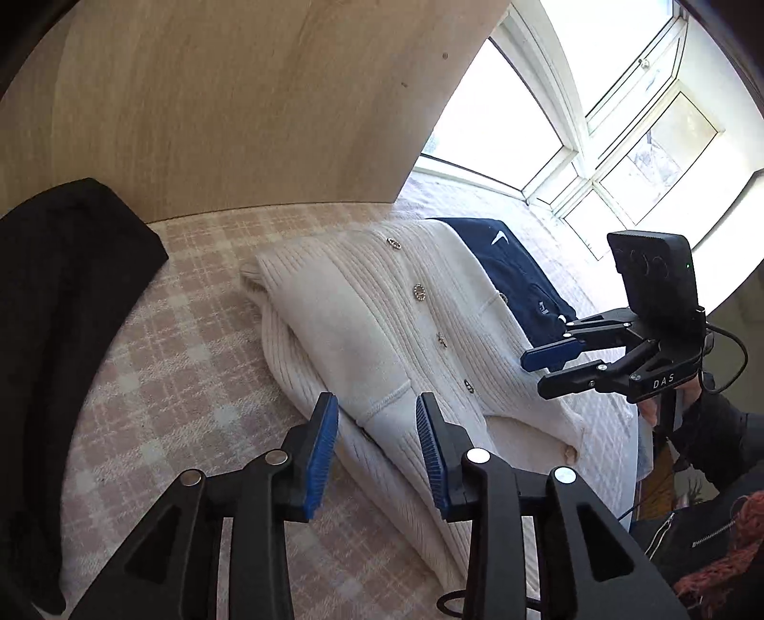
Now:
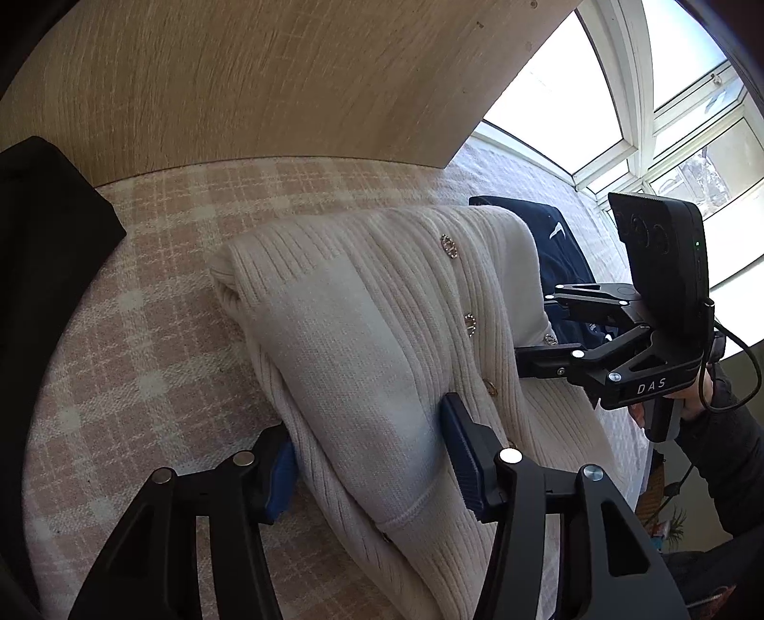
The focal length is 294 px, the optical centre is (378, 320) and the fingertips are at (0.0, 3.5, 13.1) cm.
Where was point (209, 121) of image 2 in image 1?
[219, 178]
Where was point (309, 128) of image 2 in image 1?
[287, 180]
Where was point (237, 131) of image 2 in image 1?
[238, 186]
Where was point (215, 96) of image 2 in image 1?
[223, 159]
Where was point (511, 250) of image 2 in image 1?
[445, 247]
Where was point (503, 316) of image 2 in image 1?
[452, 302]
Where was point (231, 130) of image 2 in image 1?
[234, 186]
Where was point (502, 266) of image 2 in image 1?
[439, 259]
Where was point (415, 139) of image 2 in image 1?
[367, 181]
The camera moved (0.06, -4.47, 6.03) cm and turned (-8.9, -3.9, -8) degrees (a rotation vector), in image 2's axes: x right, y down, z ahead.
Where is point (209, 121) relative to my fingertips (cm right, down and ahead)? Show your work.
Match in image 1: (219, 178)
Lens distortion: too large to triangulate
Depth: about 12.3 cm
Right of the camera: about -10.1 cm
Down from the camera: about -12.0 cm
Offset = (right, down, depth) - fingertips = (-10.1, -12.0, 12.3) - (0.0, 3.5, 13.1) = (-10.1, -15.5, -0.8) cm
Would closing now pinch that exact spot? no
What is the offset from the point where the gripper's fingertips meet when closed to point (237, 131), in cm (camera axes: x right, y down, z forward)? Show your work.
Match in image 1: (238, 186)
Lens distortion: too large to triangulate
Depth: about 14.1 cm
Right of the camera: about -9.0 cm
Down from the camera: about -12.0 cm
Offset = (right, down, depth) - fingertips = (-9.0, -12.0, 14.1) - (0.0, 3.5, 13.1) = (-9.0, -15.5, 1.0) cm
Would closing now pinch that exact spot? no
